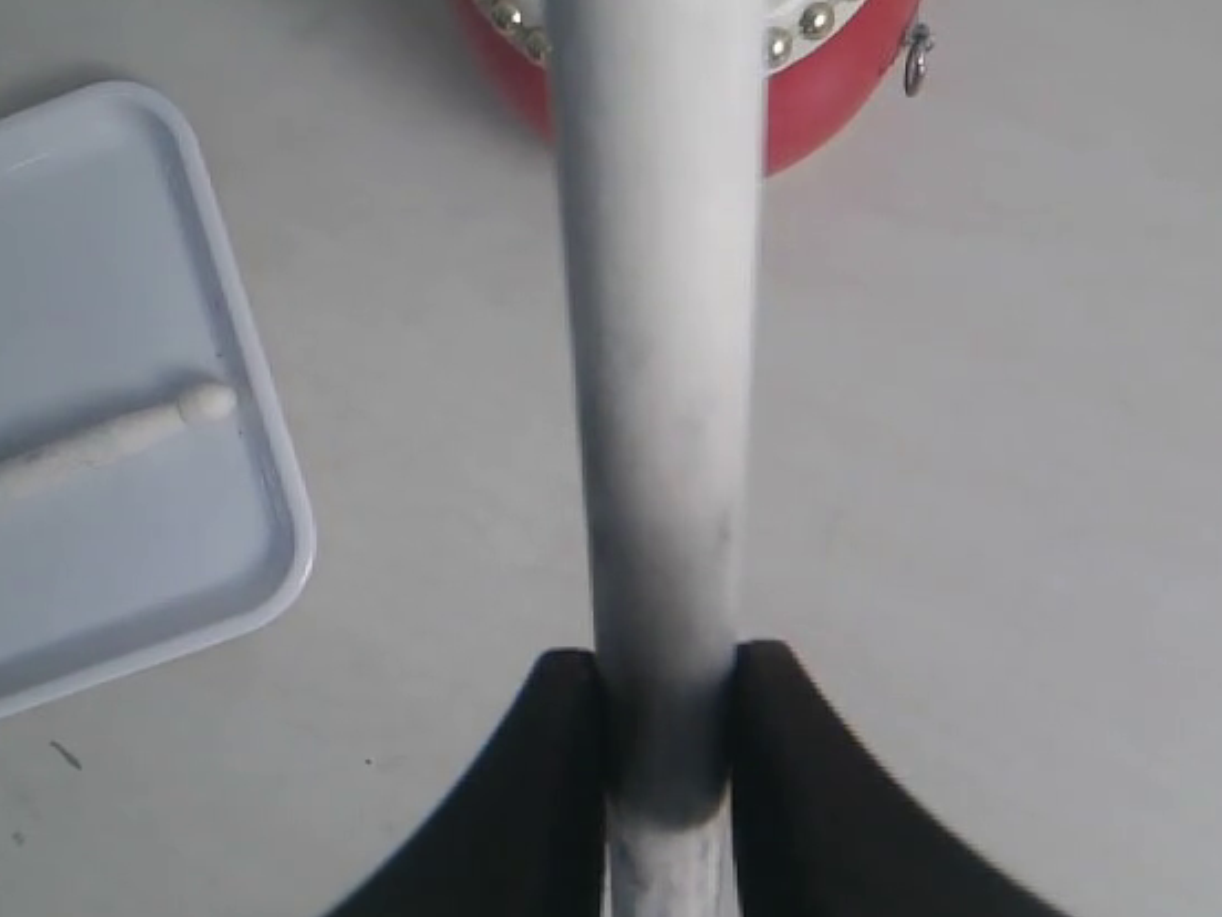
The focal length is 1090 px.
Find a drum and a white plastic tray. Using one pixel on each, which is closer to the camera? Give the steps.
Drum: at (842, 16), depth ≈ 26.8 cm
White plastic tray: at (89, 282), depth ≈ 38.3 cm
Compare the depths: 26.8 < 38.3
Closer: drum
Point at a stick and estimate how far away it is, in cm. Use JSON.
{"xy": [656, 21], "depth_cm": 7.2}
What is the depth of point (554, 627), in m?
0.362
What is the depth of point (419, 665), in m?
0.366
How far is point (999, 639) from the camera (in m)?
0.347
